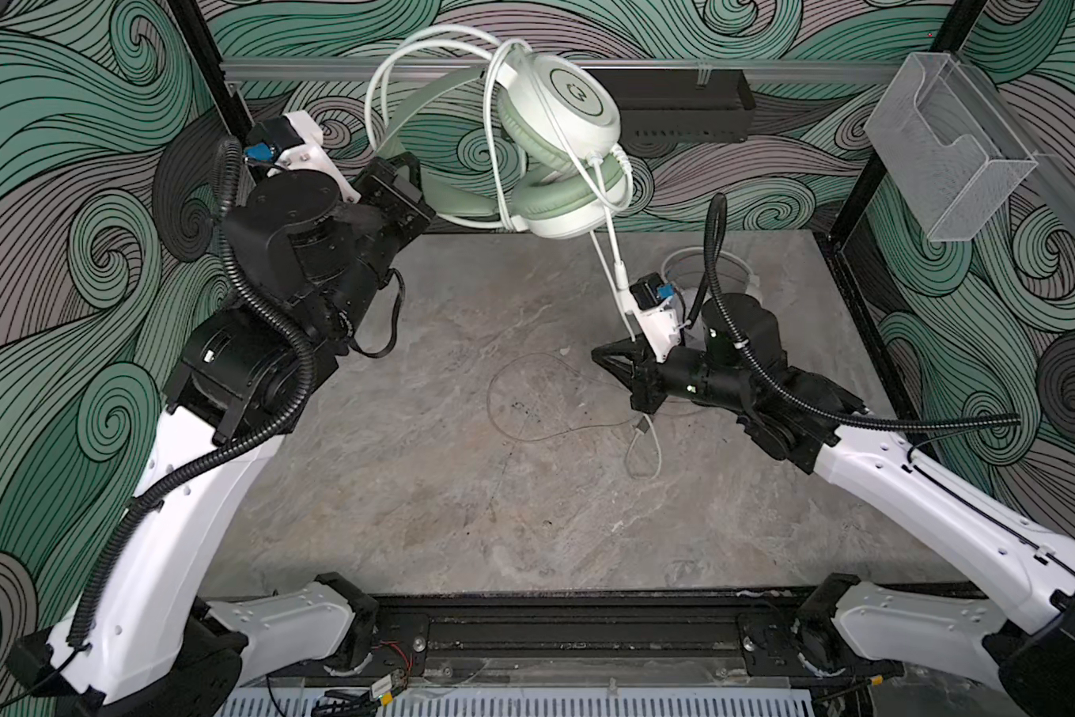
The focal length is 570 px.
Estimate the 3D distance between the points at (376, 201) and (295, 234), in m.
0.12
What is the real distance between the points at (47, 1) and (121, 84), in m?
0.13
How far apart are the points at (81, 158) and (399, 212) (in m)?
0.52
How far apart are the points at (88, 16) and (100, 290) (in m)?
0.35
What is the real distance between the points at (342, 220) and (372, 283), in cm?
9.0
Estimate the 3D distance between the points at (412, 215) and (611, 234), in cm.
16.4
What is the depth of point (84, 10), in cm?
71.7
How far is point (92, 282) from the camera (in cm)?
73.0
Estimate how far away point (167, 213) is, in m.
0.88
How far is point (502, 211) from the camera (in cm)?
50.6
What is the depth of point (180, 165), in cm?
90.7
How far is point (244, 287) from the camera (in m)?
0.37
